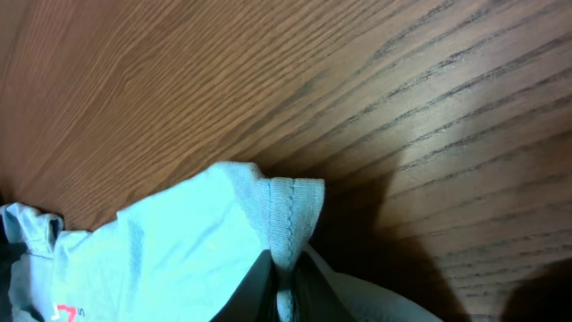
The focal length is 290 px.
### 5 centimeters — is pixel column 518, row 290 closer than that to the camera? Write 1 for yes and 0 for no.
0

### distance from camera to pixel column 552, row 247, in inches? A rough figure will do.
4 inches

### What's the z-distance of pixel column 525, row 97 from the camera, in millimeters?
102 millimeters

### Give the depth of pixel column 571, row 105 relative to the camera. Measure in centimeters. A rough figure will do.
10 centimeters

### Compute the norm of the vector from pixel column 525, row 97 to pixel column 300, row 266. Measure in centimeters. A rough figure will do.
10 centimeters

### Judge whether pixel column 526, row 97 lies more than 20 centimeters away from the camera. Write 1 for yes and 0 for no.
0

